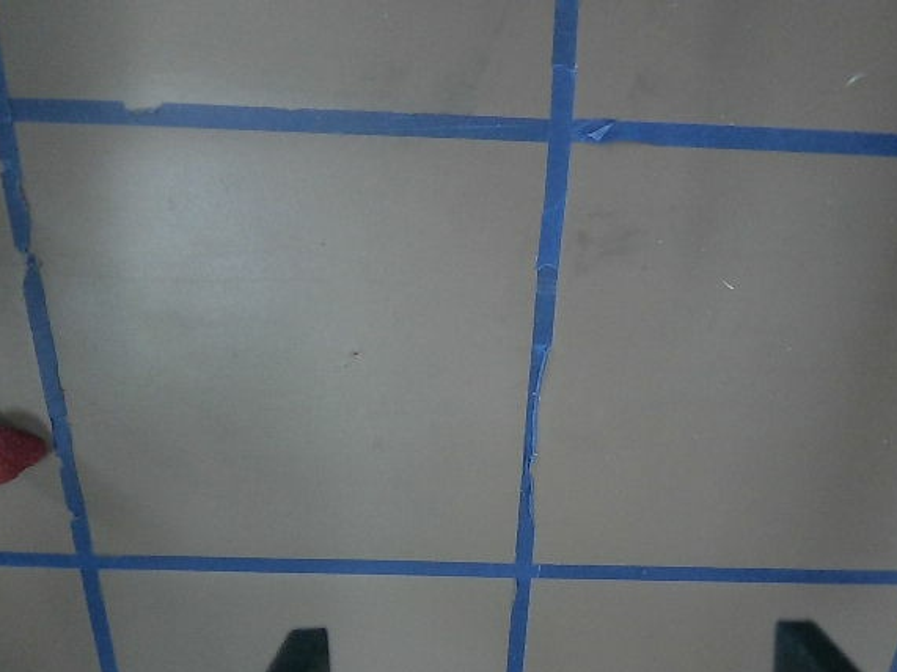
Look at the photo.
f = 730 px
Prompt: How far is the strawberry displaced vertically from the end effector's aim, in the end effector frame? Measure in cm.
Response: 0.4 centimeters up.

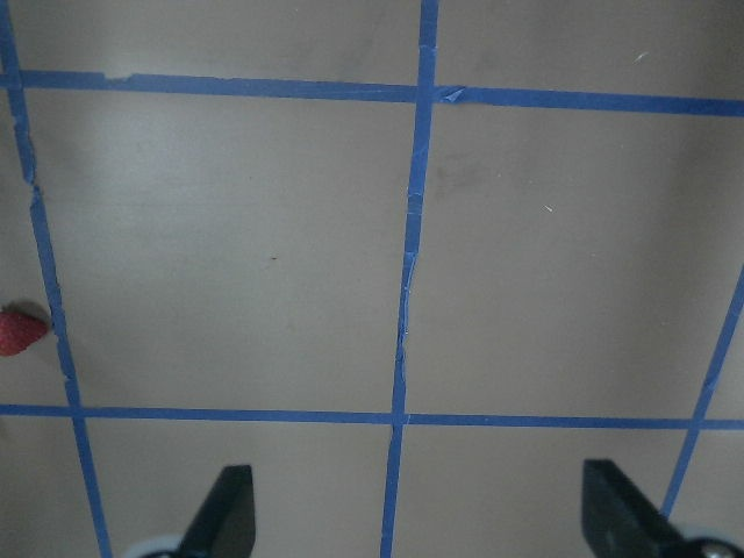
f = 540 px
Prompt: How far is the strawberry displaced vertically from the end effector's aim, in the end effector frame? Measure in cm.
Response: 0.4 centimeters up.

